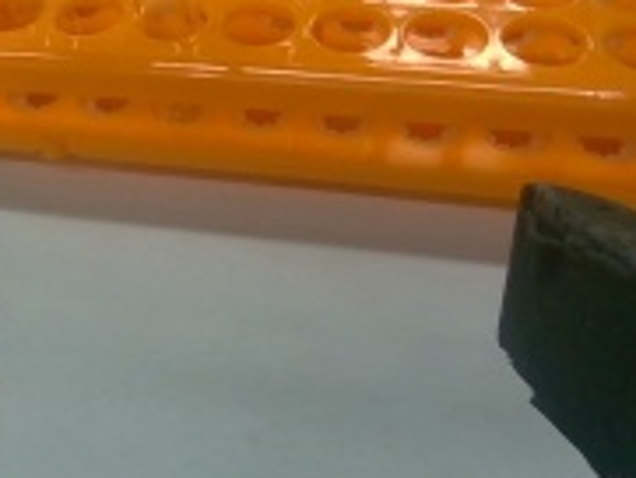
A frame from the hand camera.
Of the surface at (539,163) and the surface at (613,384), the one nearer the lens is the surface at (613,384).
In terms of distance to the camera, between the surface at (465,96) and the surface at (532,300) the larger belongs to the surface at (465,96).
The picture puts the surface at (8,209) at a depth of 8 in.
The range from the camera to the surface at (5,173) is 9 in.
The surface at (275,370) lies at roughly 7 in from the camera.
The straight-line distance between the surface at (275,370) and the surface at (8,209) is 4 in.
